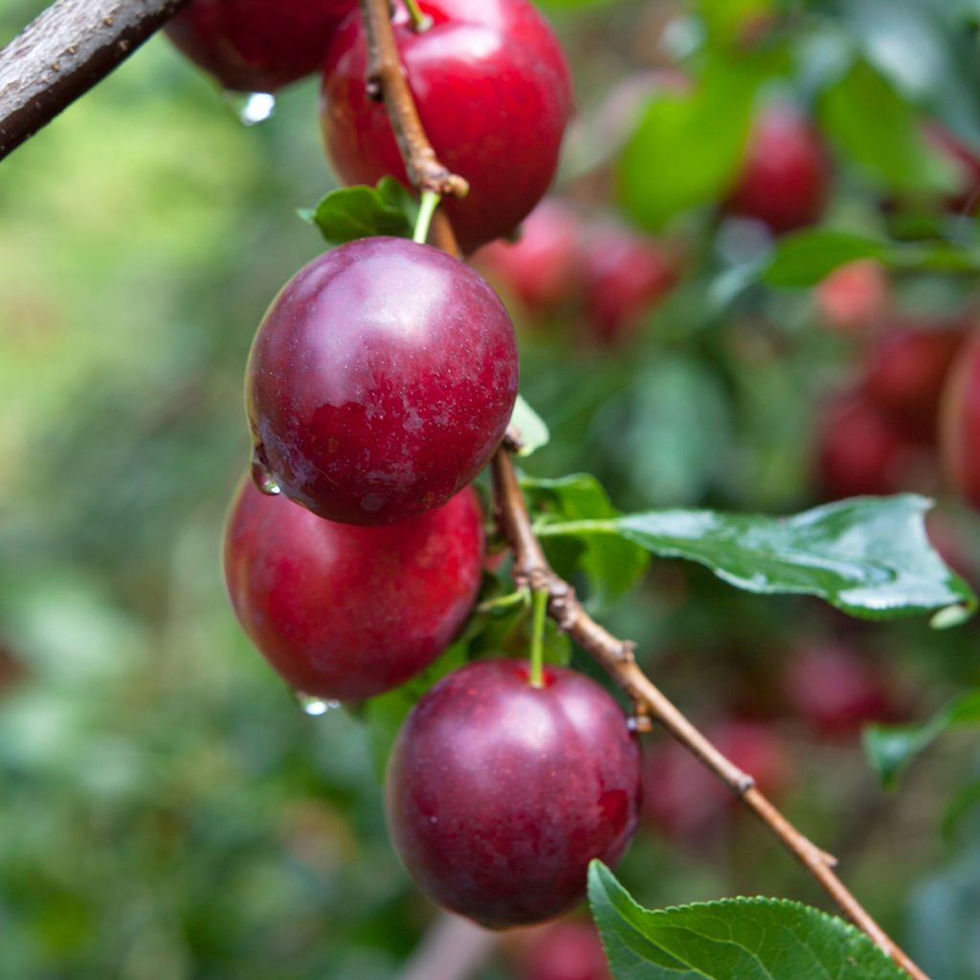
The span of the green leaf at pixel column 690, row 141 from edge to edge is 30 millimeters.
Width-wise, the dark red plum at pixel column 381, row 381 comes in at 44 millimeters.
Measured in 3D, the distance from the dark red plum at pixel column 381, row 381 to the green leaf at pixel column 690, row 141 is 242 millimeters.
